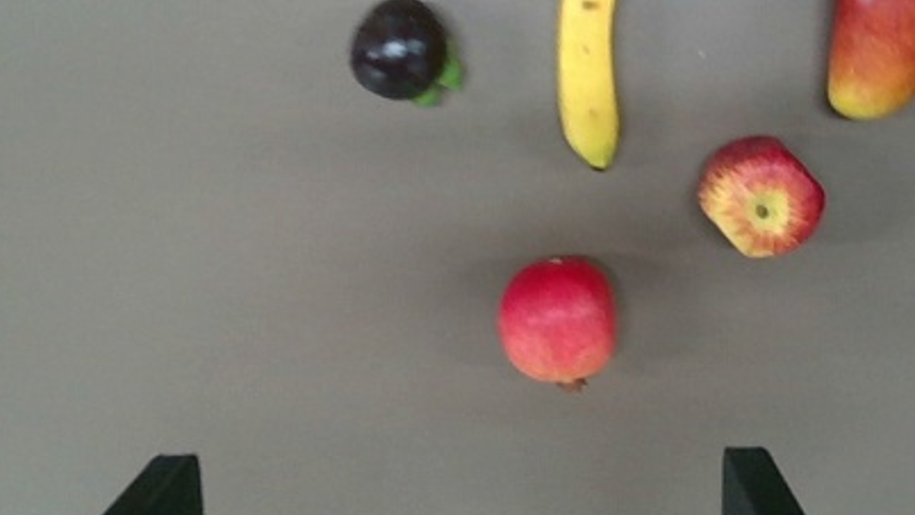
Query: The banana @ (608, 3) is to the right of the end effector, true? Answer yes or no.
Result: yes
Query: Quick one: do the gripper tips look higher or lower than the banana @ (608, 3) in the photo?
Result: lower
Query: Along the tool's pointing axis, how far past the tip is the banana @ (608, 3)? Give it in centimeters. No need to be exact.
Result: 37 cm
